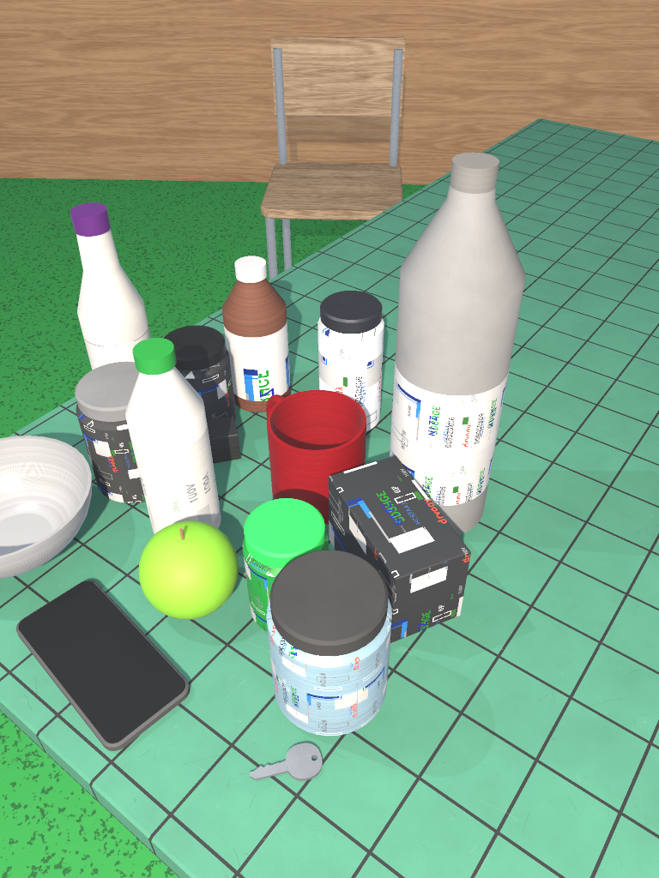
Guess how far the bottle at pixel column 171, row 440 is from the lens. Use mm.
557
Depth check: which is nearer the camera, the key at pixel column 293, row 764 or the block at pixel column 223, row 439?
key
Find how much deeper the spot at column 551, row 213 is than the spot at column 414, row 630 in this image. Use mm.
598
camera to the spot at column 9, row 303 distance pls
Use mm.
2736
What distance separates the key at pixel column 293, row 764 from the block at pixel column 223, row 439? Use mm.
313
